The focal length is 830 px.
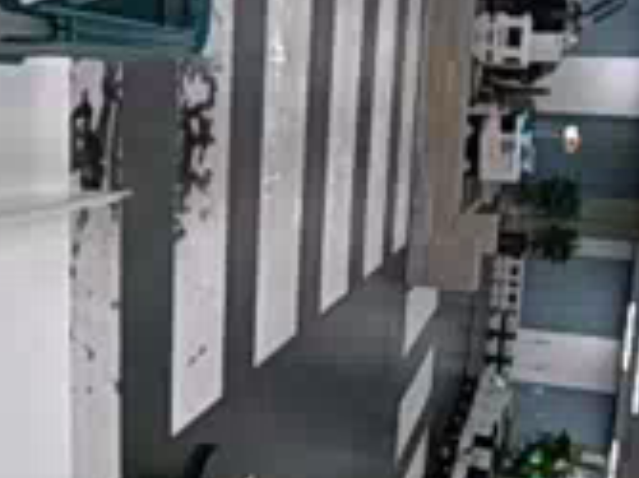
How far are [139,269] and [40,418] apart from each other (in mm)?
1746

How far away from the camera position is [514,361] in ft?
47.000

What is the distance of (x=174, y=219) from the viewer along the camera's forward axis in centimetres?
243.6

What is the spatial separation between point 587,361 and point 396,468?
788.7 cm

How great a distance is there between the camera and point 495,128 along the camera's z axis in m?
8.896

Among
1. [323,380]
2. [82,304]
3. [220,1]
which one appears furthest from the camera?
[323,380]

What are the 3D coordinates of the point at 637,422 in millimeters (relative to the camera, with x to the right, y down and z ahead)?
(4390, 2557, 11583)

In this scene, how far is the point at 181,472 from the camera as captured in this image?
266.7cm

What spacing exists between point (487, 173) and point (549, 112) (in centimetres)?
526.4

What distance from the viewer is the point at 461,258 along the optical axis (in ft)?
22.055

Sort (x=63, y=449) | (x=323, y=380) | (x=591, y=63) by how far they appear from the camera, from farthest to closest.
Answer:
(x=591, y=63) → (x=323, y=380) → (x=63, y=449)

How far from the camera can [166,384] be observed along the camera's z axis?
8.197 ft

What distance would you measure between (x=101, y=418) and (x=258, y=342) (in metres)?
1.198

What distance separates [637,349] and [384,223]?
340.48 inches

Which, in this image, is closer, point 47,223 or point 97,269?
point 47,223

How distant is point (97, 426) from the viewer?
2.111 metres

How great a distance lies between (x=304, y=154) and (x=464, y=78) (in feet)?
13.561

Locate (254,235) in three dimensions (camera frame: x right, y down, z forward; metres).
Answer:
(-0.248, -0.013, 3.127)

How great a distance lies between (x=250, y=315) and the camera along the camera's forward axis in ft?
10.429

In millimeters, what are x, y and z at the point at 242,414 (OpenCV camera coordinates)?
(-299, 683, 3191)

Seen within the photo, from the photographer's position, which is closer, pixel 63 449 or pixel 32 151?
pixel 32 151

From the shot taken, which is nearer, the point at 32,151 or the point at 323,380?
the point at 32,151

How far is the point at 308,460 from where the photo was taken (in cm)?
420.2
